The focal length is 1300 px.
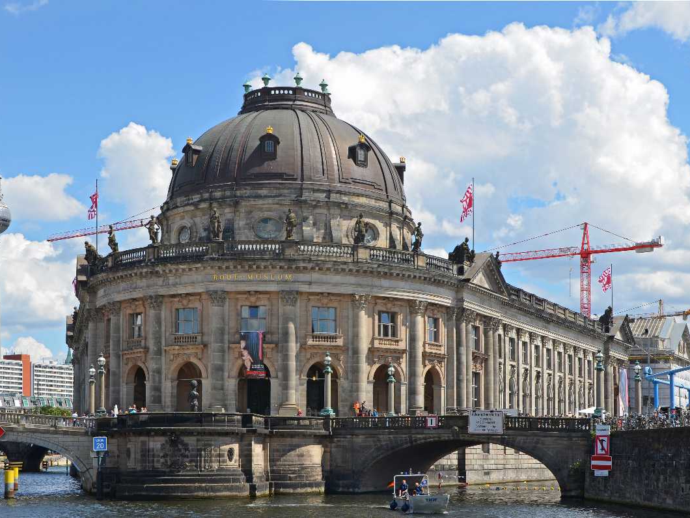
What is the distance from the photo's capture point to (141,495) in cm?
7604

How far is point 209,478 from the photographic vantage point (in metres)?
75.9

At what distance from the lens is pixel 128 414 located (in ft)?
258

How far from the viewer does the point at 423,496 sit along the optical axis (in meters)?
70.4

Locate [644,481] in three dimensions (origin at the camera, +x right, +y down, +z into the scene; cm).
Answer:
(1614, 1199, 7006)

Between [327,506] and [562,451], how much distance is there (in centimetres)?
1529

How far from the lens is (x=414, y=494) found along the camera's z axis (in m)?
73.8

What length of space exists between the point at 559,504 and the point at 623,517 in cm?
1007

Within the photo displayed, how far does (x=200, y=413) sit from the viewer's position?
76625mm

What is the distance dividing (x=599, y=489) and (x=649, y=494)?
22.5 feet

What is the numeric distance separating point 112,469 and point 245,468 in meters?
8.45

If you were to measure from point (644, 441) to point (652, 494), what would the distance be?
2.92m

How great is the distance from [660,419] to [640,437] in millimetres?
3912

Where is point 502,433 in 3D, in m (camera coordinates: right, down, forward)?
(9.62, 10.67, 79.51)

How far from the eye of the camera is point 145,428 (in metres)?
76.7

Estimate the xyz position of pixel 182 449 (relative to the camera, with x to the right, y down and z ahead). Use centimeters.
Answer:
(-951, 1113, 7599)

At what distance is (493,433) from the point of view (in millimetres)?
79320

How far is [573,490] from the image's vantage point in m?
78.4
